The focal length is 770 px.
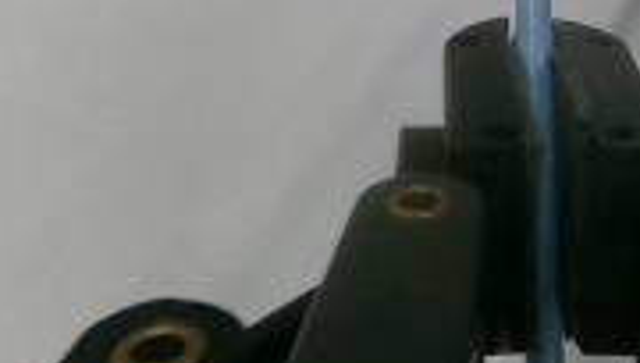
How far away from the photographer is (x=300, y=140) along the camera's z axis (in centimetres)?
19.0

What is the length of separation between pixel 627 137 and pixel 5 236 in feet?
0.499

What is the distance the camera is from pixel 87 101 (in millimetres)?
205

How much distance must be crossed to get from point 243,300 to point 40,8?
0.100m

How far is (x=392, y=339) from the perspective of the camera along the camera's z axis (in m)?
0.062

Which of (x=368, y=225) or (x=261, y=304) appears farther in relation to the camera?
(x=261, y=304)

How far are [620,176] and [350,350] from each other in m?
0.038

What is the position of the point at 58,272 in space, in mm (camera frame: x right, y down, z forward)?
(-56, 20, 187)

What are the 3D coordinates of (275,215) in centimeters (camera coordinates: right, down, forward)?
(-0.9, 0.8, 18.3)

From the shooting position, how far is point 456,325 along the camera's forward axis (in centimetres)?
6.2

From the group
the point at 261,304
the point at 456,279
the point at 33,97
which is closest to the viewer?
the point at 456,279

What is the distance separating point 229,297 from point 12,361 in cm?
4.6

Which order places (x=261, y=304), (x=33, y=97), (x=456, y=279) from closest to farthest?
(x=456, y=279)
(x=261, y=304)
(x=33, y=97)

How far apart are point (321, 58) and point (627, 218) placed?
12.7 centimetres

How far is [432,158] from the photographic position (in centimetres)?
9.4

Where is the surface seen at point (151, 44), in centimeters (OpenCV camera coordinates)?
(-4.2, -3.5, 20.9)

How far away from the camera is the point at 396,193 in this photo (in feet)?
0.267

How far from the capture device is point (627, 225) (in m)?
0.082

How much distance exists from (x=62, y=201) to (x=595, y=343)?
0.141 metres

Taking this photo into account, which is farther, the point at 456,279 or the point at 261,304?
the point at 261,304

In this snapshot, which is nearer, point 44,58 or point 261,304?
point 261,304

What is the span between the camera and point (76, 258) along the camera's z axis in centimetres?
18.8

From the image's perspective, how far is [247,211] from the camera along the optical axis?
7.29 inches
